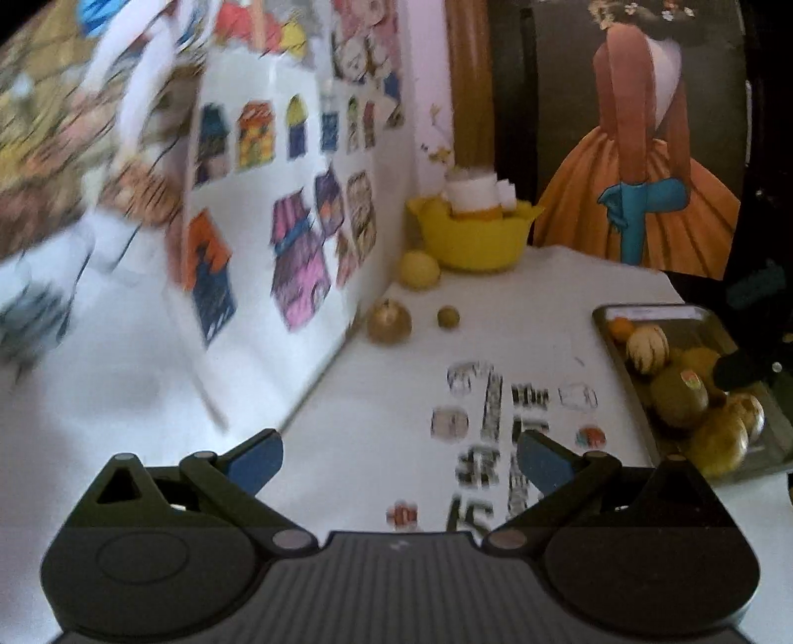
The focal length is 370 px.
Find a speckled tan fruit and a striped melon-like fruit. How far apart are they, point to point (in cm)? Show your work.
Speckled tan fruit: pixel (389, 325), depth ≈ 40.3 cm
Striped melon-like fruit: pixel (648, 345), depth ≈ 32.2 cm
Gap in the image plane ≈ 27.3 cm
Depth gap = 40.3 − 32.2 = 8.1 cm
Straight-line distance = √(gap in the image plane² + depth gap²) = √(27.3² + 8.1²) = 28.5 cm
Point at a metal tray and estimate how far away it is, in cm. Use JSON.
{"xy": [689, 327], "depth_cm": 39.1}
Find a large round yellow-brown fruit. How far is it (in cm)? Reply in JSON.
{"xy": [678, 392], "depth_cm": 25.9}
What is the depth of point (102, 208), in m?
0.124
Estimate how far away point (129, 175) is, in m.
0.133
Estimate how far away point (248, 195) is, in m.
0.222
